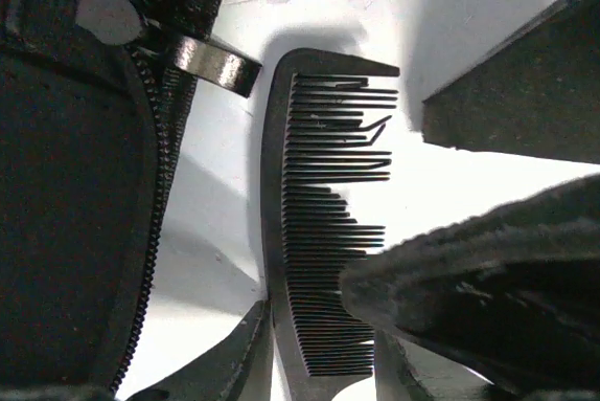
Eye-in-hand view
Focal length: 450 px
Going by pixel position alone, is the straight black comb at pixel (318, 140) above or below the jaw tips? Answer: above
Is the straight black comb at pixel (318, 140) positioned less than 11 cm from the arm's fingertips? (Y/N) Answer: Y
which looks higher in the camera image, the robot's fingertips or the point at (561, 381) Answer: the robot's fingertips
